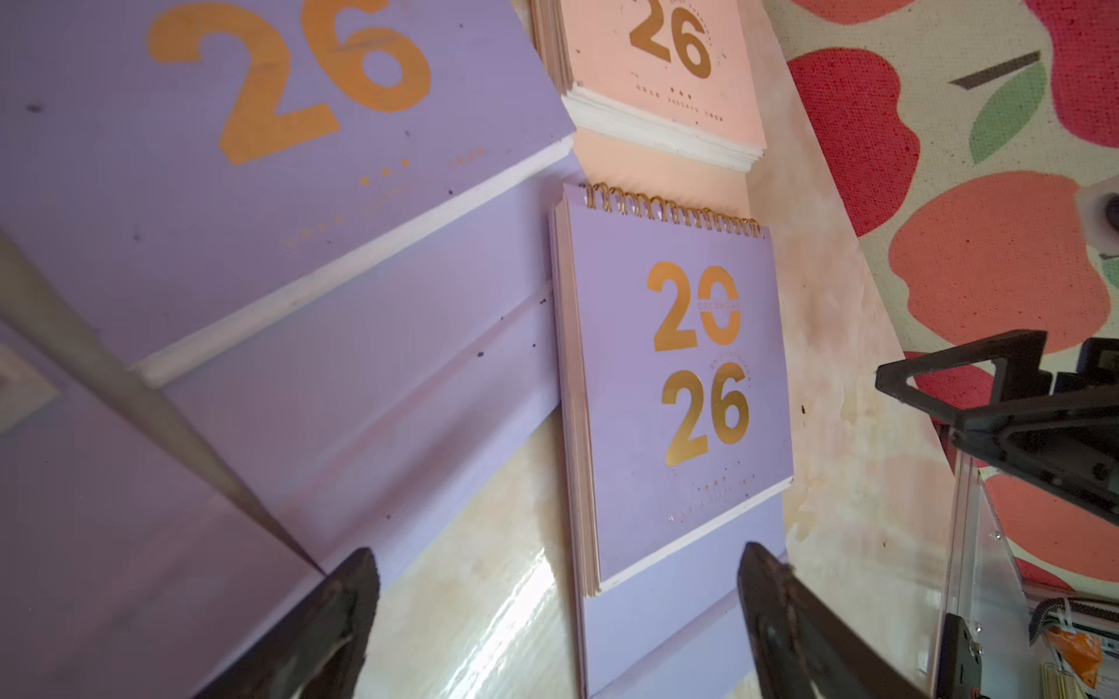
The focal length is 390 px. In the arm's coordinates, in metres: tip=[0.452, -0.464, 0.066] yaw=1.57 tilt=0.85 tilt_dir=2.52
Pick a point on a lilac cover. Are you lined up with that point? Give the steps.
Lilac cover: at (654, 501)
Spot straight below the gripper: (480, 524)
Offset right in the image ~ 0.069 m
Offset up in the image ~ 0.002 m
Image right, in the arm's axes = (cos(yaw), sin(yaw)) = (cos(1.57), sin(1.57)) = (0.001, 1.000)
Image up, in the arm's axes = (-sin(yaw), cos(yaw)) = (-1.000, 0.001)
Move = offset right * image right + offset up * image up = 0.069 * (0.001, 1.000) + 0.002 * (-1.000, 0.001) = (-0.002, 0.069) m
Target = tip + move = (0.452, -0.464) + (-0.002, 0.069) = (0.450, -0.395) m
Distance to move = sqrt((-0.002)**2 + 0.069**2) = 0.069 m
Lined up (within 0.02 m)? 0.069 >= 0.02, so no
